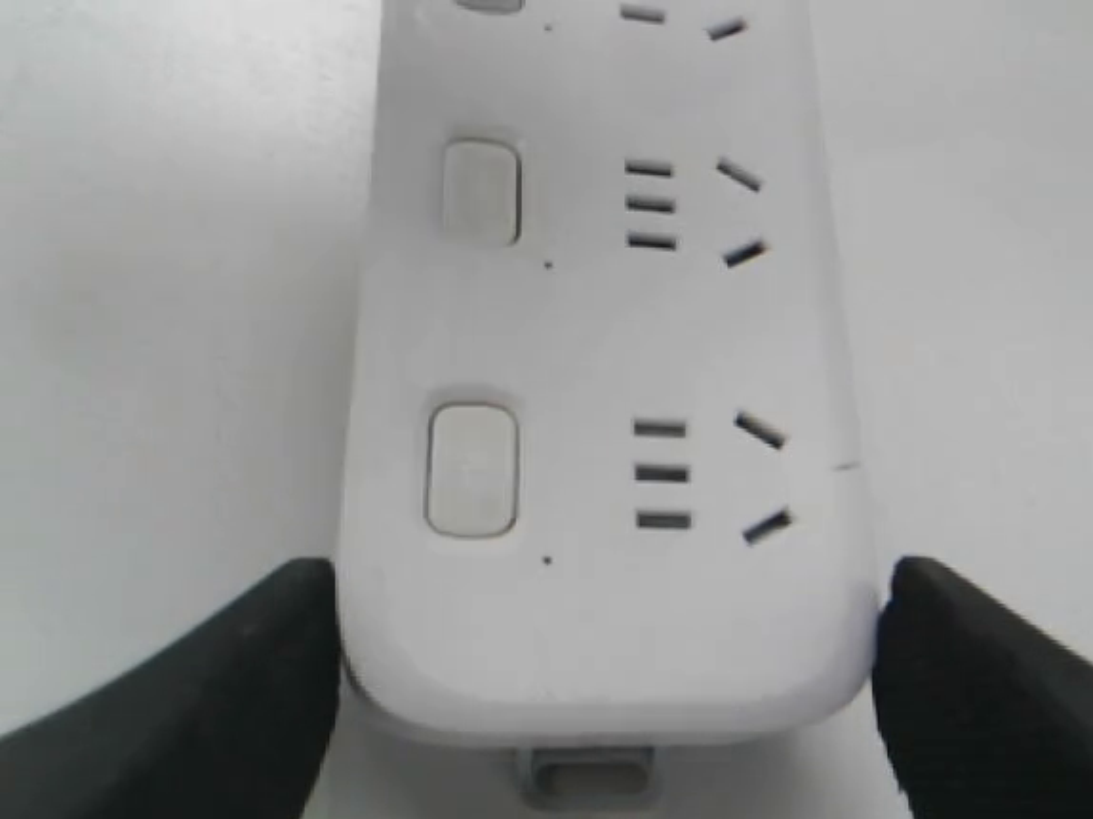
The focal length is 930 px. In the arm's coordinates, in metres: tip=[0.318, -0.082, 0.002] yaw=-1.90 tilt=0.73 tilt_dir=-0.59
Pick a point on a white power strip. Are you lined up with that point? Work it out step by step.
White power strip: at (602, 543)
Where the gripper would land if it went straight down: (619, 664)
Offset right in the picture ≈ -0.006 m
Offset up in the picture ≈ 0.012 m
Picture right, in the arm's axes = (cos(yaw), sin(yaw)) = (cos(-1.90), sin(-1.90)) = (-0.323, -0.946)
Picture up, in the arm's axes = (-sin(yaw), cos(yaw)) = (0.946, -0.323)
Move = offset right × picture right + offset up × picture up = -0.006 × (-0.323, -0.946) + 0.012 × (0.946, -0.323) = (0.013, 0.002) m
Target = tip + move = (0.318, -0.082) + (0.013, 0.002) = (0.331, -0.080) m
Distance to move = √(0.013² + 0.002²) = 0.013 m
Lined up (within 0.02 m)? 0.013 < 0.02, so yes
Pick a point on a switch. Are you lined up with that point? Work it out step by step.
Switch: at (471, 467)
Where the gripper would land if it went straight down: (619, 664)
Offset right in the picture ≈ -0.022 m
Offset up in the picture ≈ 0.020 m
Picture right, in the arm's axes = (cos(yaw), sin(yaw)) = (cos(-1.90), sin(-1.90)) = (-0.323, -0.946)
Picture up, in the arm's axes = (-sin(yaw), cos(yaw)) = (0.946, -0.323)
Move = offset right × picture right + offset up × picture up = -0.022 × (-0.323, -0.946) + 0.020 × (0.946, -0.323) = (0.026, 0.014) m
Target = tip + move = (0.318, -0.082) + (0.026, 0.014) = (0.344, -0.068) m
Distance to move = √(0.026² + 0.014²) = 0.030 m
Lined up (within 0.02 m)? 0.030 ≥ 0.02, so no
